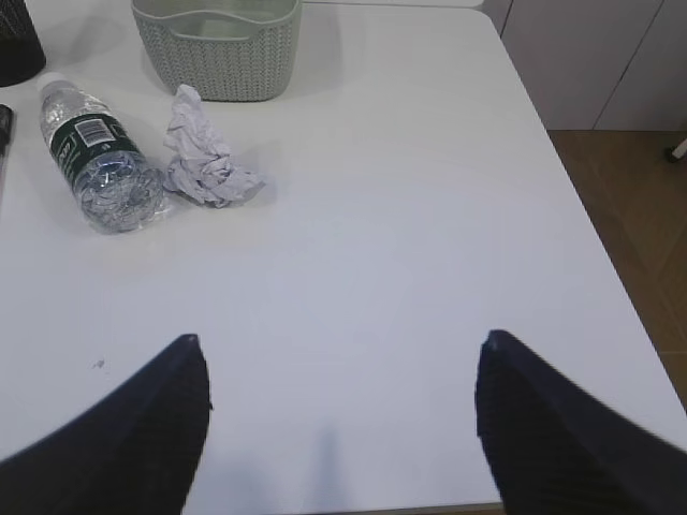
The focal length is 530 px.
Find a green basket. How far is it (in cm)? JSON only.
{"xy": [217, 45], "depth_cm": 46.8}
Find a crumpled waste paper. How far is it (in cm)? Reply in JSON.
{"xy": [205, 153], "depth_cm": 40.1}
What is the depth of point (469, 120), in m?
0.545
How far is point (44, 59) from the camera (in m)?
0.550
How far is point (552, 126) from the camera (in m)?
1.609
